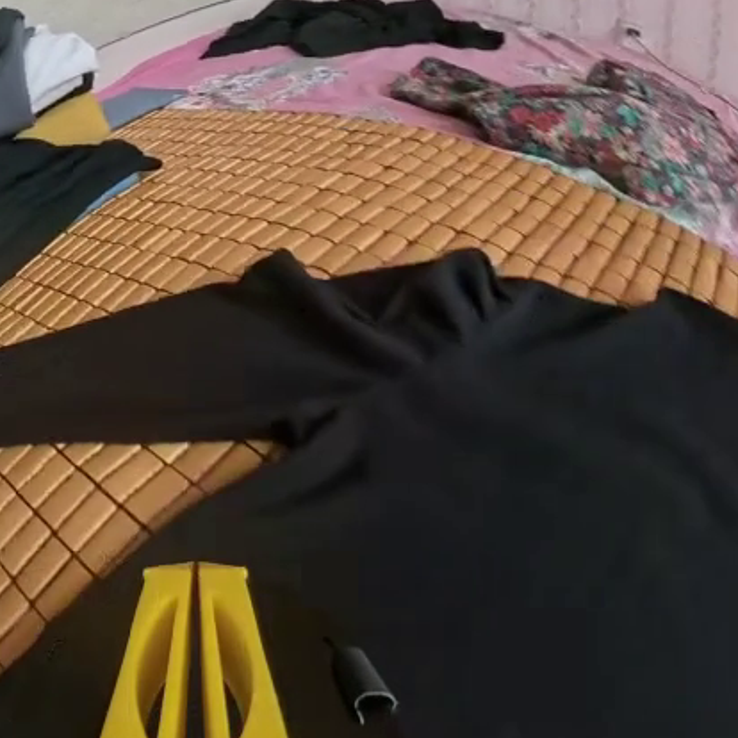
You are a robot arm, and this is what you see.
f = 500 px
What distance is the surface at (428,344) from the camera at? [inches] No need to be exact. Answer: 13 in
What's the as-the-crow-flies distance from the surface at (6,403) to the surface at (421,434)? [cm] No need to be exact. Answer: 29 cm
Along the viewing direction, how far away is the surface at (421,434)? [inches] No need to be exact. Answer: 11 in
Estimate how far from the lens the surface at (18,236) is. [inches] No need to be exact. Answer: 18 in
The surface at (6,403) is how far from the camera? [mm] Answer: 307 mm
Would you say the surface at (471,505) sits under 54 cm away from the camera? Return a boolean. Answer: true
